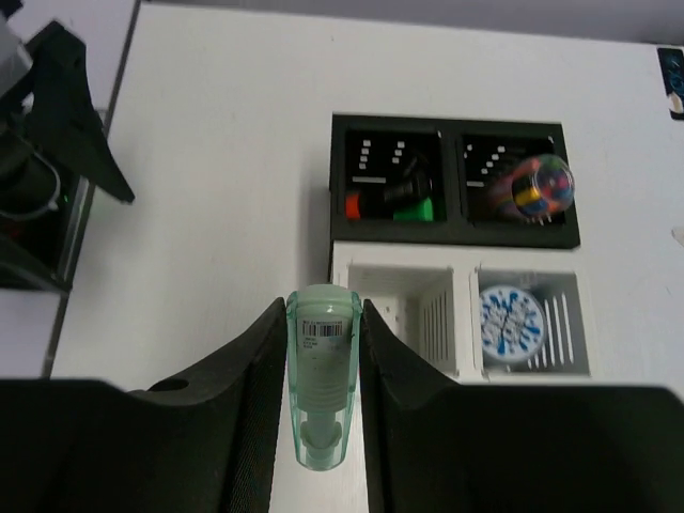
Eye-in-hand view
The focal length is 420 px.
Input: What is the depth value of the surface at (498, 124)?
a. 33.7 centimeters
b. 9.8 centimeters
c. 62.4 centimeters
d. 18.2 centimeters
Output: a
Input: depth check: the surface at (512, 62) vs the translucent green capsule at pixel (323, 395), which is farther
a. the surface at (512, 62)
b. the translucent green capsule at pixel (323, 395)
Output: a
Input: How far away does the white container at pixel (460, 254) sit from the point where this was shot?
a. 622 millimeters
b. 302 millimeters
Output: b
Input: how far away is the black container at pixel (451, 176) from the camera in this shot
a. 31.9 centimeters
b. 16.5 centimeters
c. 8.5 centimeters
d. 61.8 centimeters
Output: a
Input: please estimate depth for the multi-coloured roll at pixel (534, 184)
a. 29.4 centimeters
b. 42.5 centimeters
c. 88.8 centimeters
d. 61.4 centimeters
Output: a
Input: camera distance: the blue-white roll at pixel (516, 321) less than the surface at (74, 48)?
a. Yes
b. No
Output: b
